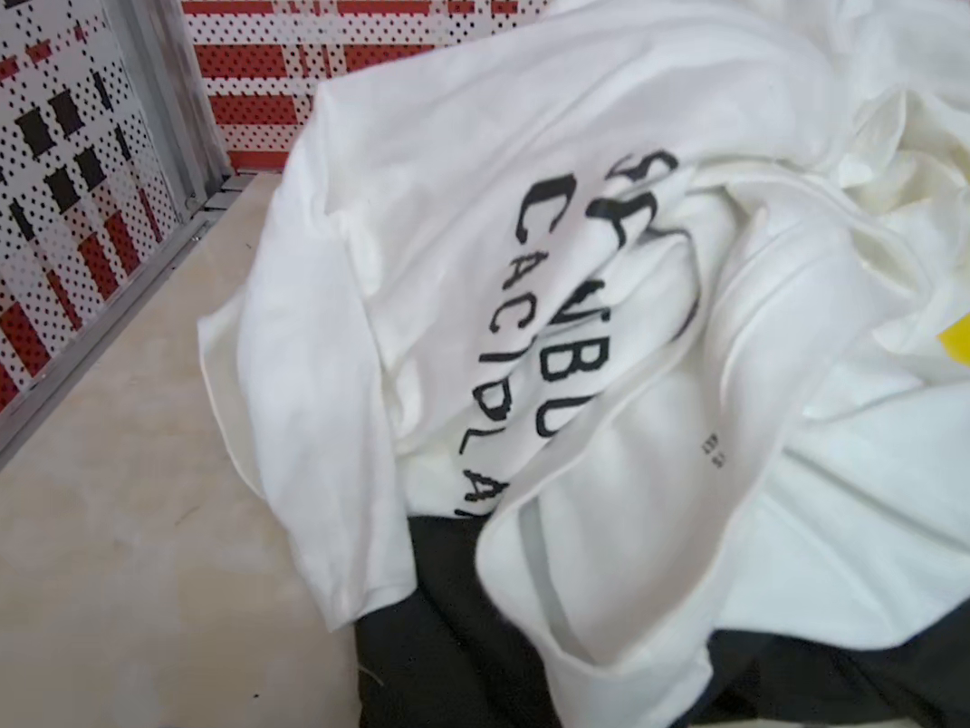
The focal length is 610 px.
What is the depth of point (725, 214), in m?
0.154
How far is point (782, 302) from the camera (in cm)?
13.5
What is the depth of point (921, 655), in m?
0.164
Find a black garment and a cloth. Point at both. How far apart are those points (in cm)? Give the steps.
Black garment: at (462, 726), depth ≈ 17.2 cm
Cloth: at (631, 238), depth ≈ 15.3 cm
Offset across the image ≈ 13.0 cm
Depth offset = 17.2 - 15.3 = 1.9 cm
Straight-line distance = √(offset across the image² + depth offset²) = √(13.0² + 1.9²) = 13.1 cm
